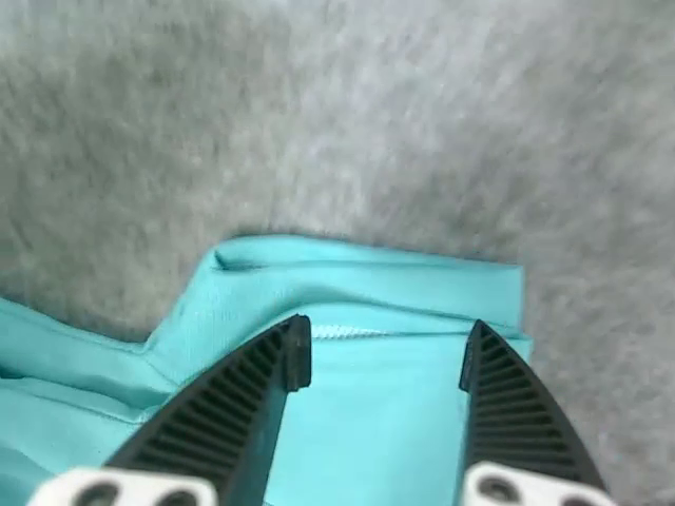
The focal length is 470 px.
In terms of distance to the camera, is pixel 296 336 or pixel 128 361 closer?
pixel 296 336

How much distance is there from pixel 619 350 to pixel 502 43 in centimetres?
11.7

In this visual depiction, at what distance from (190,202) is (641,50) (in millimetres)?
158

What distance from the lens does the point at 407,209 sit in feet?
0.537

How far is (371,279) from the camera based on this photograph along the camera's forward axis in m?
0.166

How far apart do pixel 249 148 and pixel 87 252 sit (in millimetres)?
67

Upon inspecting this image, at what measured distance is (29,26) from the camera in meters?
0.150

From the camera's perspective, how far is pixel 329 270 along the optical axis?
0.541 feet

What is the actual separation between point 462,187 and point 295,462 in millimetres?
120

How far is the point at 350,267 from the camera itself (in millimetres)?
165

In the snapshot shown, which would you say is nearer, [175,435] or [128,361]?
[175,435]

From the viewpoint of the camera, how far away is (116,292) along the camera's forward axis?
16.7 cm

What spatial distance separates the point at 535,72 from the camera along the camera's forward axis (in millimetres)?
156

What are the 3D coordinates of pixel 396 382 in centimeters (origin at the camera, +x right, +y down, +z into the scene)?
(1.8, 4.8, 17.6)

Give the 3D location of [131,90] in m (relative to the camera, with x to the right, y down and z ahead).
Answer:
(-0.070, -0.053, 0.154)

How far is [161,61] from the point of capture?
15.3 cm

